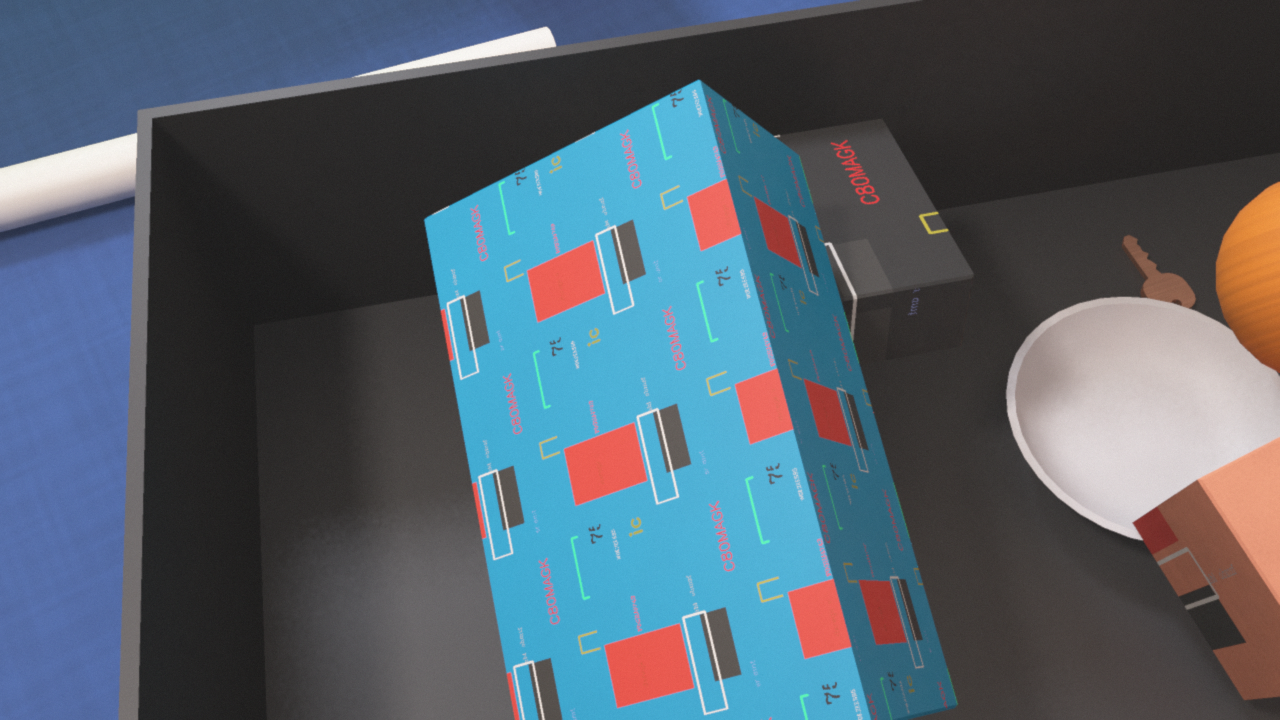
the bowl at <1135, 404>/the point at <751, 515> farther from lens ... The bowl at <1135, 404>.
straight-line distance the point at <54, 1> to the bowl at <1135, 404> ... 20.7 in.
the key at <1156, 280> depth ... 19.6 in.
farthest of the point at <925, 669> and the point at <505, 709> ... The point at <505, 709>.
depth reading for the point at <946, 647> ... 16.6 in.
